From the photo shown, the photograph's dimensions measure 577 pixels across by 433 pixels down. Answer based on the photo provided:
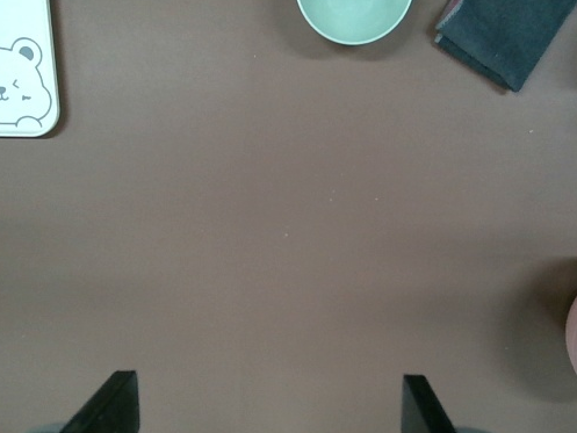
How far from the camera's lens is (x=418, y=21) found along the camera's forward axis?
0.493m

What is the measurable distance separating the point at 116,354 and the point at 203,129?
1.039ft

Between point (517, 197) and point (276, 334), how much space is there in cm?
33.9

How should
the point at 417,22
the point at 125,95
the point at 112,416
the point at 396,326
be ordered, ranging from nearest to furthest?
the point at 112,416 < the point at 417,22 < the point at 125,95 < the point at 396,326

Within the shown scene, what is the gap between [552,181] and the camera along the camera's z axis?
0.516 meters

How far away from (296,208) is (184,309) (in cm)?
19.5

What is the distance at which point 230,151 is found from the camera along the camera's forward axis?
0.533 m

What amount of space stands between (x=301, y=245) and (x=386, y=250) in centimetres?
10.3

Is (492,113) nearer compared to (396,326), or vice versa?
(492,113)

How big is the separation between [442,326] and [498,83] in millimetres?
299

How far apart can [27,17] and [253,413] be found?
0.554m

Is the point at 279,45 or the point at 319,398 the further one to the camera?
the point at 319,398

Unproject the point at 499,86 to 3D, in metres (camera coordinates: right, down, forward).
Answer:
(0.240, -0.147, 0.500)

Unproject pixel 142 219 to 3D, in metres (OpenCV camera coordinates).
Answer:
(-0.179, 0.004, 0.556)

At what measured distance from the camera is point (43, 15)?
513mm

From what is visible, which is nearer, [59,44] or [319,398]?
[59,44]

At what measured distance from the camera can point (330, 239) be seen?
546 mm

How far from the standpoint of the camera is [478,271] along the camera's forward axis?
1.778ft

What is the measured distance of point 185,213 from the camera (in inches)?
21.68

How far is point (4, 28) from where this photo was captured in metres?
0.519

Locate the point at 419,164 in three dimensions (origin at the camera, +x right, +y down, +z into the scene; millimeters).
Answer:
(154, -61, 522)

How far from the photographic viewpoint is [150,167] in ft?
1.781

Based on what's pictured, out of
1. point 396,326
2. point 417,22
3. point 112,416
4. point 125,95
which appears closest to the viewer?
point 112,416
